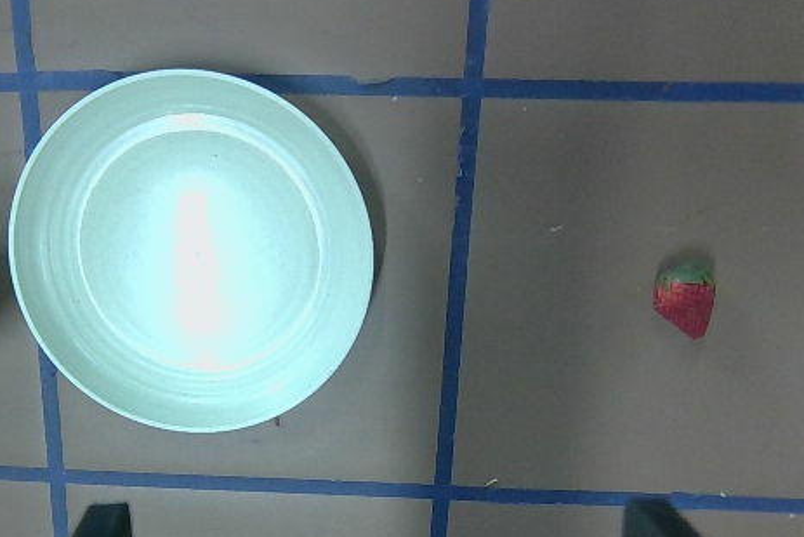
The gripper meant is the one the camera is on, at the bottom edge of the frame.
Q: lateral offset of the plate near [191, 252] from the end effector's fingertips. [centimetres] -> Close to 8.9 cm to the left.
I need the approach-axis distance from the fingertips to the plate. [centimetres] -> It's 30.2 cm.
